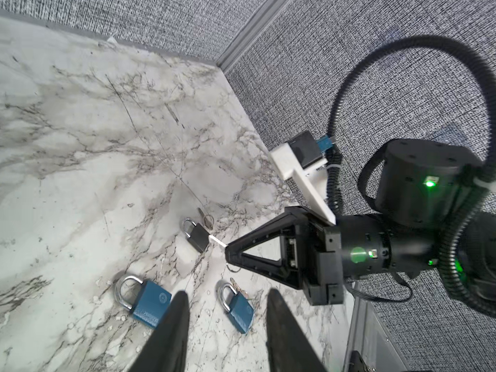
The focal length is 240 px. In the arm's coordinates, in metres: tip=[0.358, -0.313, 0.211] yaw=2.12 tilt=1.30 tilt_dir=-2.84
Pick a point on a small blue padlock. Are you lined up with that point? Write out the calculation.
Small blue padlock: at (152, 301)
Going straight down, the gripper lands at: (65, 360)
Gap right in the image ≈ 0.064 m
Gap up in the image ≈ 0.051 m
Image right, in the arm's axes = (cos(yaw), sin(yaw)) = (cos(2.12), sin(2.12)) = (-0.522, 0.853)
Image up, in the arm's axes = (-sin(yaw), cos(yaw)) = (-0.853, -0.522)
Move = gap right * image right + gap up * image up = 0.064 * (-0.522, 0.853) + 0.051 * (-0.853, -0.522) = (-0.077, 0.028) m
New position = tip + move = (0.358, -0.313) + (-0.077, 0.028) = (0.281, -0.285) m
Distance to move = sqrt((-0.077)^2 + 0.028^2) = 0.082 m
Lined up (within 0.02 m)? 0.082 >= 0.02, so no
